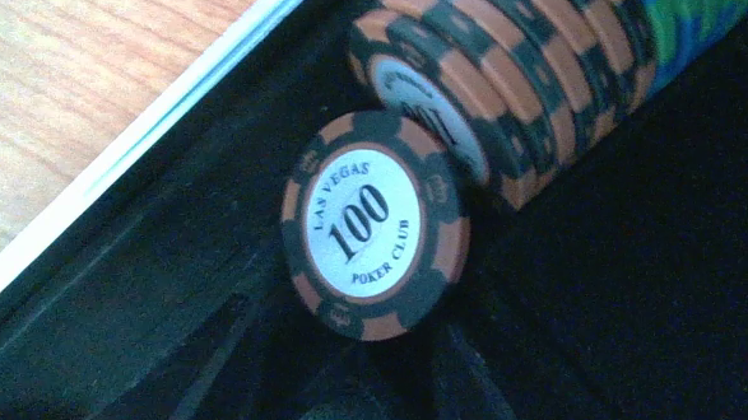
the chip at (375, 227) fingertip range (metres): 0.03
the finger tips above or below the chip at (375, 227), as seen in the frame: below
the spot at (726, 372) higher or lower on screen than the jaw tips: lower
